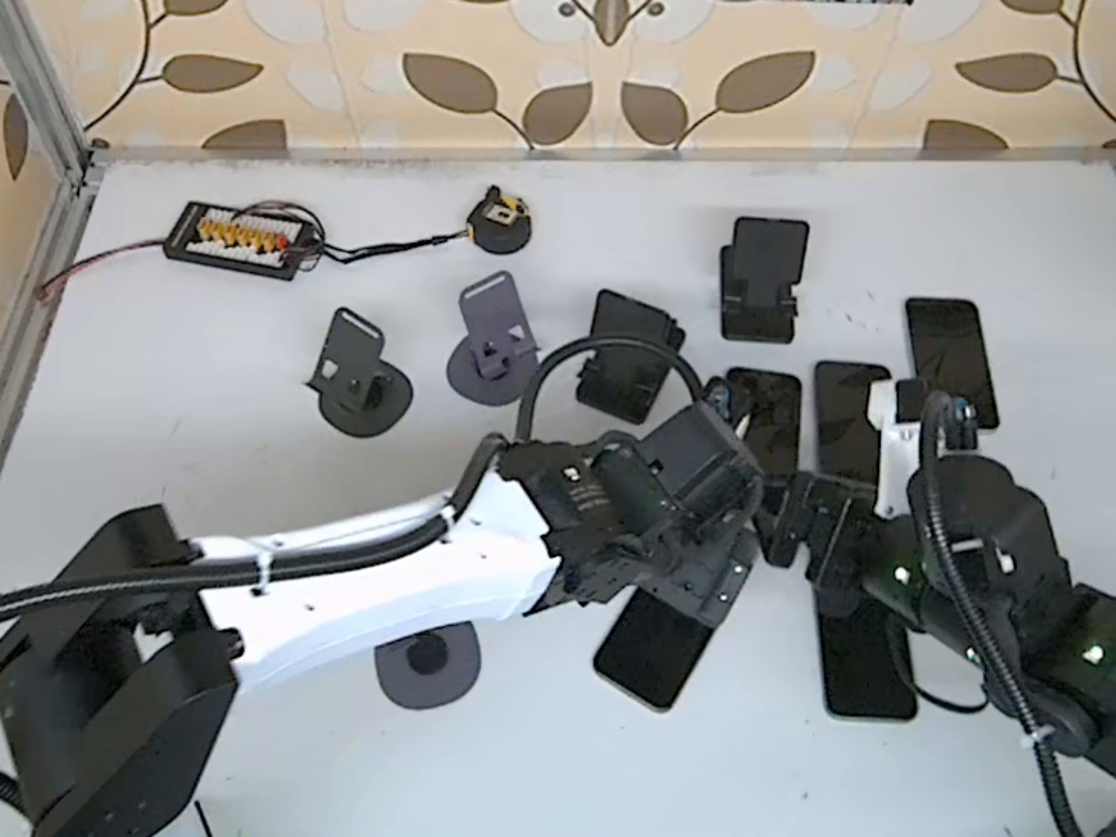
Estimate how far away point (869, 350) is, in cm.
108.8
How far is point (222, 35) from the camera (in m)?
1.147
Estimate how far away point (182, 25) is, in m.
1.142
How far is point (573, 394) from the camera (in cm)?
103.0
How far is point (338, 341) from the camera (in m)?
0.977
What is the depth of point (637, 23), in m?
1.139
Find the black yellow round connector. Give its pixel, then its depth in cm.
(493, 208), 114.4 cm
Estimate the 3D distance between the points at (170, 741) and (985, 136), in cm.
108.7
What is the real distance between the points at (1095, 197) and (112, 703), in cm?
111.9
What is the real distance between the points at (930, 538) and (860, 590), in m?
0.131
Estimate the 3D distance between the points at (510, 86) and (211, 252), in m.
0.356
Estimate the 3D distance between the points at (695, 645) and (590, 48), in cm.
59.7
